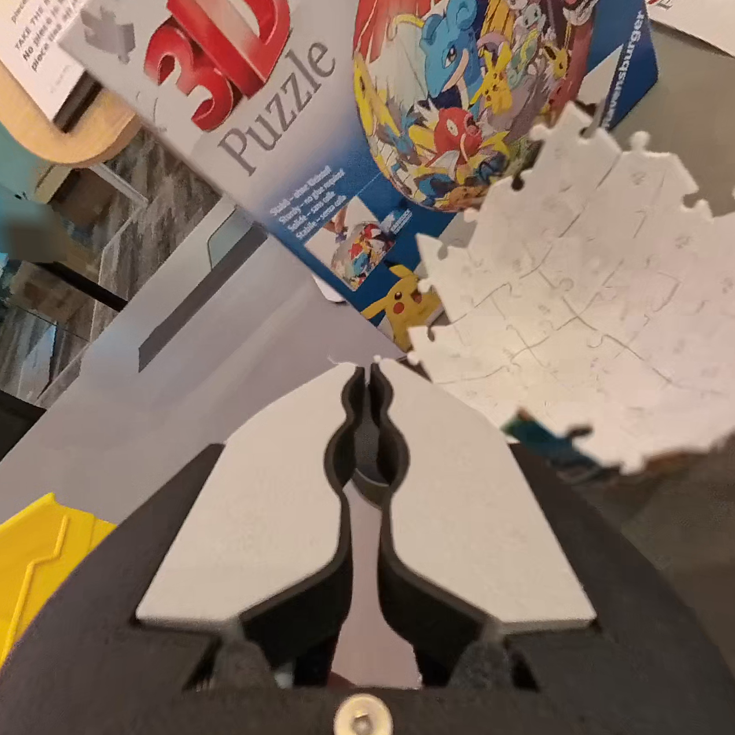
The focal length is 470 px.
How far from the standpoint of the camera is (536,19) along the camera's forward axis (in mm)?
209

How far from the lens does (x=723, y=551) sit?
14.3cm

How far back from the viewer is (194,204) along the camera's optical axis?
122.47 inches

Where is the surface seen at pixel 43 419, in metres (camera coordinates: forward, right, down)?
(0.654, -0.459, 0.077)

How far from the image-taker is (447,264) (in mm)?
197

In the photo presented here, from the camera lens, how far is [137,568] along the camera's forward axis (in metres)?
0.07

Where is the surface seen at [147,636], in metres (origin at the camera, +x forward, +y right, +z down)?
(0.059, -0.029, 0.036)

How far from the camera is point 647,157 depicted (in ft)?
0.53

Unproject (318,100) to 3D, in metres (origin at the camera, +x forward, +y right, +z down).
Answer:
(0.186, -0.019, -0.100)

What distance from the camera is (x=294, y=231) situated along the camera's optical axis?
0.21m

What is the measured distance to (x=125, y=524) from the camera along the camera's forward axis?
0.244 feet

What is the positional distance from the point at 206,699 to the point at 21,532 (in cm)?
27.3

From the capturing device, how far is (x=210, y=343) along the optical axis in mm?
436
